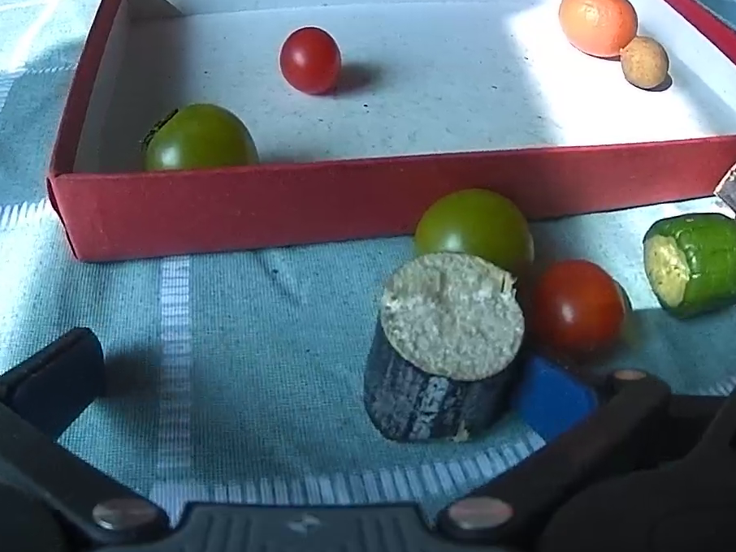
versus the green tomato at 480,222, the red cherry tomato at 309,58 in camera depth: farther
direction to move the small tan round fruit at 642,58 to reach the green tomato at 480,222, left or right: left
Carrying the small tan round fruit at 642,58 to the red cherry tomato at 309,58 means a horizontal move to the left in the frame.
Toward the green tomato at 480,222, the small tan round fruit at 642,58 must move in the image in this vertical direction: down.
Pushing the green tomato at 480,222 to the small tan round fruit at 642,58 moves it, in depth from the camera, farther
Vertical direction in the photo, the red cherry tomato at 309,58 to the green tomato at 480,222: down.
